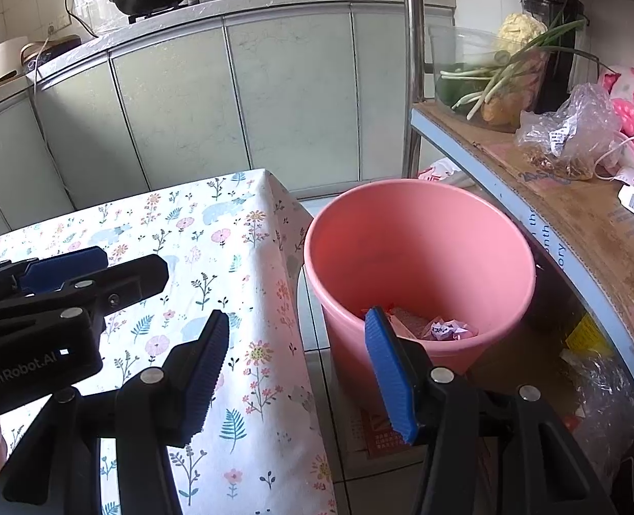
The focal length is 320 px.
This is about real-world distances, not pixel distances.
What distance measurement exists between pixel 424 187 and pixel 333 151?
2.572 feet

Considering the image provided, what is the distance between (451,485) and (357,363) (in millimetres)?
243

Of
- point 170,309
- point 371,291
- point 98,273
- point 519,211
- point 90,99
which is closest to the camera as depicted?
point 98,273

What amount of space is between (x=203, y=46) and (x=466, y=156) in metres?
0.82

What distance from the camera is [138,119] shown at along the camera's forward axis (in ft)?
2.80

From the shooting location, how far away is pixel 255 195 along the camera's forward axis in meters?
0.36

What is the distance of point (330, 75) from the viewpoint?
0.88 meters

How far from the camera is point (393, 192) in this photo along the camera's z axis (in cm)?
35.6

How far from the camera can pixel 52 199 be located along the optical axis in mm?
859

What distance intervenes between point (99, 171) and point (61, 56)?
472 millimetres

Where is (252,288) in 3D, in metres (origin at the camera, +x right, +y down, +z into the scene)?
(-0.053, 0.026, 0.255)

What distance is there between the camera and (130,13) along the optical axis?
750 mm

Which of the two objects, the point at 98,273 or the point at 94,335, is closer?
the point at 94,335

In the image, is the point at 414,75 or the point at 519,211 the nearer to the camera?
the point at 519,211

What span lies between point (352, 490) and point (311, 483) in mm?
476

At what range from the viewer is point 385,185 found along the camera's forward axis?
1.149 feet

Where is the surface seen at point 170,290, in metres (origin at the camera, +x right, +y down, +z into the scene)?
(-0.136, 0.033, 0.272)

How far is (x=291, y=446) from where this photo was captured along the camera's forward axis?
163mm

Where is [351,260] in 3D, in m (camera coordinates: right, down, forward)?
(0.043, 0.004, 0.389)

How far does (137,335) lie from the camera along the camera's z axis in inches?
9.23

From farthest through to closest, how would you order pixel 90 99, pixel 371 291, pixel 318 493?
pixel 90 99 > pixel 371 291 > pixel 318 493

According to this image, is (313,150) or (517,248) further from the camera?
(313,150)
